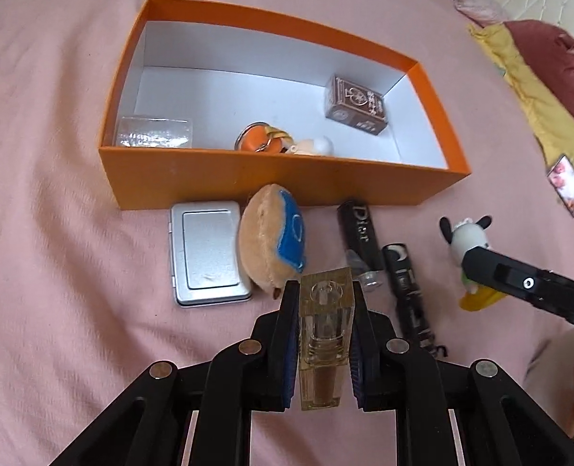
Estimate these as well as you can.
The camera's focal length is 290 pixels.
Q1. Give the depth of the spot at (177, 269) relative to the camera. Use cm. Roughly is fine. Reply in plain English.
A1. Its depth is about 14 centimeters.

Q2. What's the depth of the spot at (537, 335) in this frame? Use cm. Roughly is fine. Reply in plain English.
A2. The camera is 25 centimeters from the spot at (537, 335).

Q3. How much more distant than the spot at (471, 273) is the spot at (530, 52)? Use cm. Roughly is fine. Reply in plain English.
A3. Something like 32 centimeters.

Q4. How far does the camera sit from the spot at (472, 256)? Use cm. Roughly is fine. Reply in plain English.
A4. I'd estimate 13 centimeters.

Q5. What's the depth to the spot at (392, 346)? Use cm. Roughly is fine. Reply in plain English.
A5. Around 7 centimeters.

